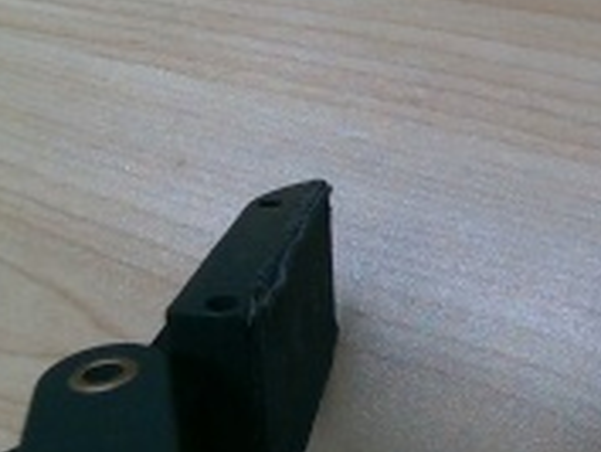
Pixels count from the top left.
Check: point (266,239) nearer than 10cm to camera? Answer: Yes.
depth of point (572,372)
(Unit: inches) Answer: Point (572,372) sits about 4in away.
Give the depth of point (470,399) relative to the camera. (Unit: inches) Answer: The depth is 4in.
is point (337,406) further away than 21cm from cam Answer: No.
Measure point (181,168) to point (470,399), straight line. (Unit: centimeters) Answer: Looks like 6cm.
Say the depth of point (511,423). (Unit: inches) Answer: 4in, roughly.
